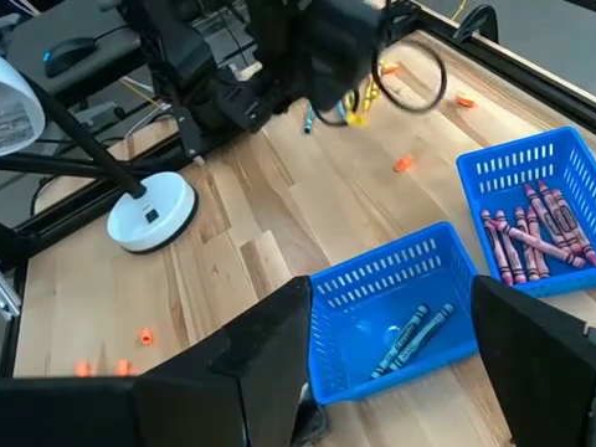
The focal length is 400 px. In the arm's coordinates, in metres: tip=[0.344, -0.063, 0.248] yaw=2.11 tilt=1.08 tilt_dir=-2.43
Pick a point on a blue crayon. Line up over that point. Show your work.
Blue crayon: at (414, 323)
Going straight down, the gripper lands: below the image
Gap right in the image: about -0.040 m
Gap up in the image: about 0.108 m
Image right, in the arm's axes = (cos(yaw), sin(yaw)) = (cos(2.11), sin(2.11)) = (-0.513, 0.858)
Image up, in the arm's axes = (-sin(yaw), cos(yaw)) = (-0.858, -0.513)
Move = gap right * image right + gap up * image up = -0.040 * (-0.513, 0.858) + 0.108 * (-0.858, -0.513) = (-0.072, -0.090) m
Goal = tip + move = (0.344, -0.063) + (-0.072, -0.090) = (0.272, -0.153) m
Distance to move = sqrt((-0.072)^2 + (-0.090)^2) = 0.115 m
Already lined up (within 0.02 m)? 0.115 >= 0.02, so no
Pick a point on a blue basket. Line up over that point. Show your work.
Blue basket: at (416, 271)
Going straight down, the gripper lands: below the image
Gap right in the image: about -0.032 m
Gap up in the image: about 0.158 m
Image right, in the arm's axes = (cos(yaw), sin(yaw)) = (cos(2.11), sin(2.11)) = (-0.513, 0.858)
Image up, in the arm's axes = (-sin(yaw), cos(yaw)) = (-0.858, -0.513)
Move = gap right * image right + gap up * image up = -0.032 * (-0.513, 0.858) + 0.158 * (-0.858, -0.513) = (-0.119, -0.109) m
Goal = tip + move = (0.344, -0.063) + (-0.119, -0.109) = (0.225, -0.172) m
Distance to move = sqrt((-0.119)^2 + (-0.109)^2) = 0.161 m
Already lined up (within 0.02 m)? 0.161 >= 0.02, so no
